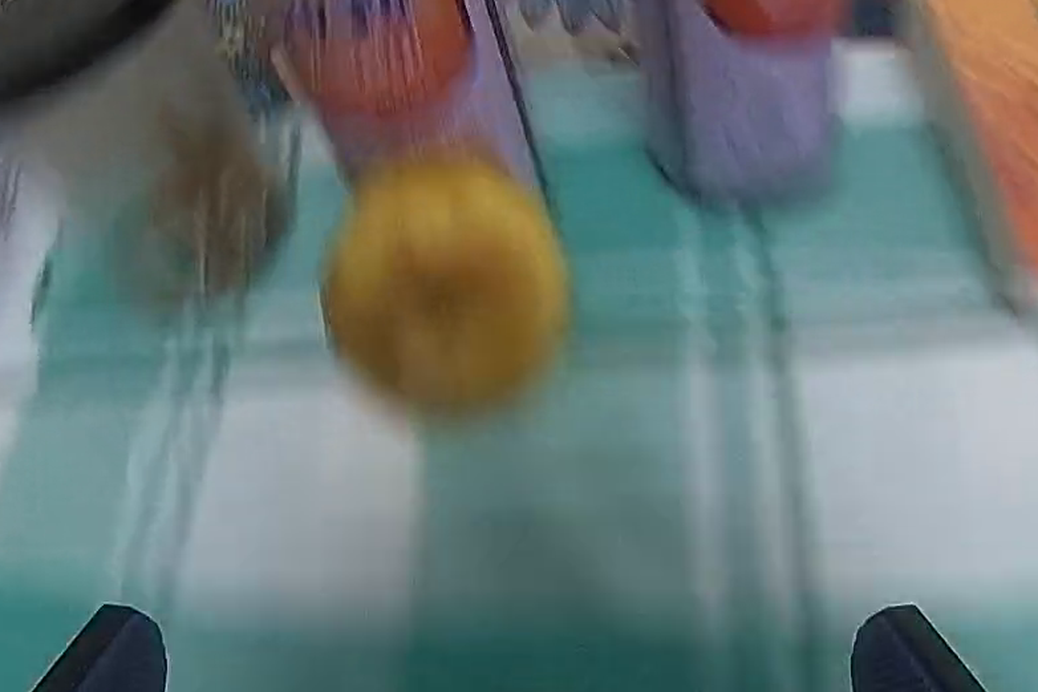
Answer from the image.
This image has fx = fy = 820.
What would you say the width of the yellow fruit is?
~61 mm.
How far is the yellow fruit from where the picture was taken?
~192 mm.
